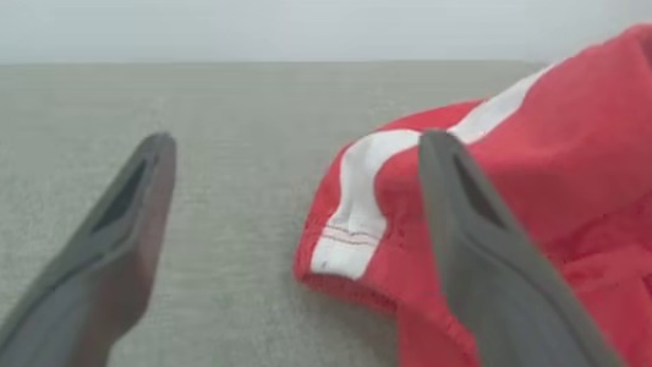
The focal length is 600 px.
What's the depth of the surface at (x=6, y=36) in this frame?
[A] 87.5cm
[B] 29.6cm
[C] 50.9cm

[C]

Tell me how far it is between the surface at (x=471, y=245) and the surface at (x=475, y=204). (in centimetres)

1.0cm

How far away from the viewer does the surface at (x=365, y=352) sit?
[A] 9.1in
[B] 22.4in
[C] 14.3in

[A]

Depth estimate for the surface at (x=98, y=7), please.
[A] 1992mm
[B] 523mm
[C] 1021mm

[B]

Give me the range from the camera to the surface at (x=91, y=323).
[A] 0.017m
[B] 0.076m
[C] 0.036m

[B]

